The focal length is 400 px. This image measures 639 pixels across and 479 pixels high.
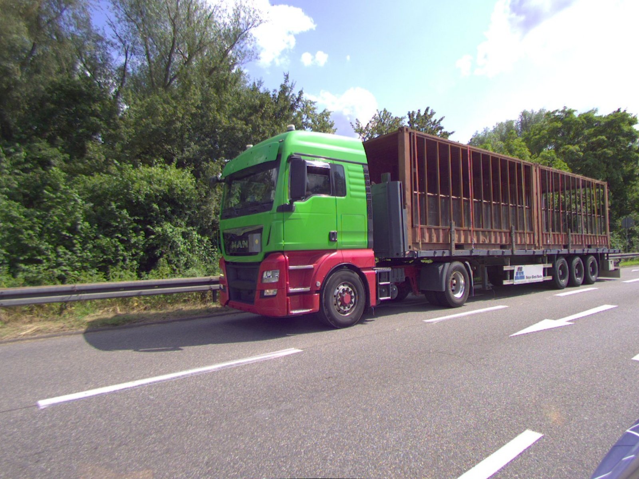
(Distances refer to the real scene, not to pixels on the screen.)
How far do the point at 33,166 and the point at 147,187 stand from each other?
931cm

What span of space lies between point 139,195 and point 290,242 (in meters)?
7.54

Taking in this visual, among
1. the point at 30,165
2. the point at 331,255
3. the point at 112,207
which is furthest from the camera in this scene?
the point at 30,165

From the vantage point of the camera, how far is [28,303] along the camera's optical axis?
23.3 ft

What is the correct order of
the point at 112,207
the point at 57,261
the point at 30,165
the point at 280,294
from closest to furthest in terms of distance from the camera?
the point at 280,294, the point at 57,261, the point at 112,207, the point at 30,165

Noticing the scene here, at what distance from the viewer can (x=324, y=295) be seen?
7064 mm

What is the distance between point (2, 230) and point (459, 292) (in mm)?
12598

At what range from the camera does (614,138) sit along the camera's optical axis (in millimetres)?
40809

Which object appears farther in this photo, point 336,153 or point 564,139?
point 564,139

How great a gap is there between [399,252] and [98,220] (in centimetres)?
894

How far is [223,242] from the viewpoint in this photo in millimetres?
8183

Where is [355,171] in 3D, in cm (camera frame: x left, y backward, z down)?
(-68, -750, -124)

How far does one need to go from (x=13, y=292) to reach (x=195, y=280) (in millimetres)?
3223

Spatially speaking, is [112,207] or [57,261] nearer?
[57,261]

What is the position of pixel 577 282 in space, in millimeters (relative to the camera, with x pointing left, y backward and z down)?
(-8924, -13707, 1446)

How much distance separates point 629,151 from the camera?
34678 mm

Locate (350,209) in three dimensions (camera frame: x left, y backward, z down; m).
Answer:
(-0.59, -7.37, -0.54)

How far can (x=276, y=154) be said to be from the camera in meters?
6.62

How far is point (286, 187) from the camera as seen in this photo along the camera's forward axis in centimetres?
656

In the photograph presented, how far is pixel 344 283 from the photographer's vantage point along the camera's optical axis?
7190 millimetres

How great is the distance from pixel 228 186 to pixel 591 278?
44.2ft

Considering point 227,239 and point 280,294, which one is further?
point 227,239

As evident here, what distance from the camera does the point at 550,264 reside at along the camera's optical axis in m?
12.3
